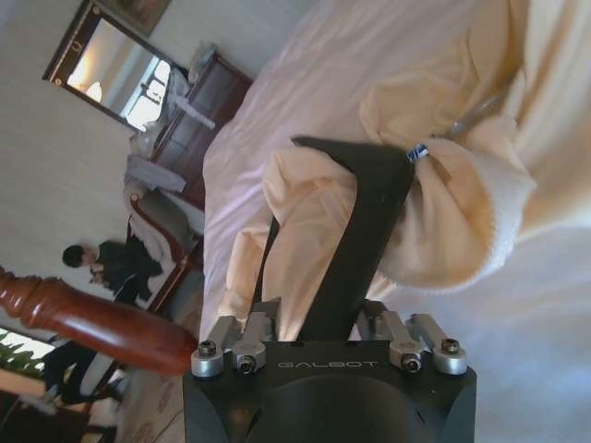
Camera distance of point (51,239), in meters? Leave out the unit.

3.46

how far away is point (191,323) from the camera in this shot
Give it in meters. Leave out the unit.

2.80

Is the camera closer to point (125,347) than to point (15,66)?

Yes.

Range to point (144,300), in meters? Leave out the unit.

3.06

How far is point (153,146) away from point (51,239), in meters? Leave out the unit.

1.50

how far away is point (153,146) from the camera in this shot
Give it in meters. Leave out the unit.

2.97

What's the range from the camera to point (275,35), in meters? Leave out the unit.

3.31

distance point (125,347) and point (144,300)
Give it in meters. Leave out the unit.

2.65

